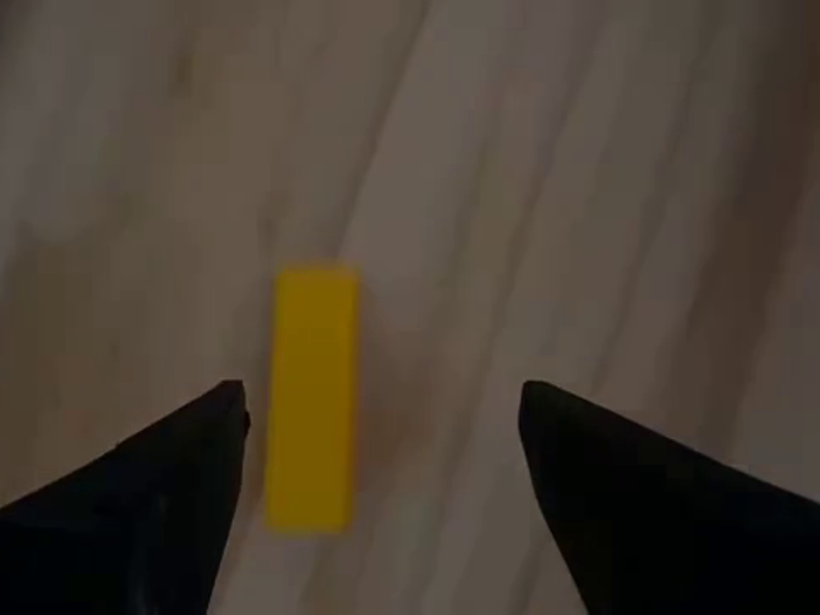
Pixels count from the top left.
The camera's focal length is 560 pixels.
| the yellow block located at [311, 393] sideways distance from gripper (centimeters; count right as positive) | -1.9 |
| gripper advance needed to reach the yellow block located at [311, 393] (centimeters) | 4.3 |
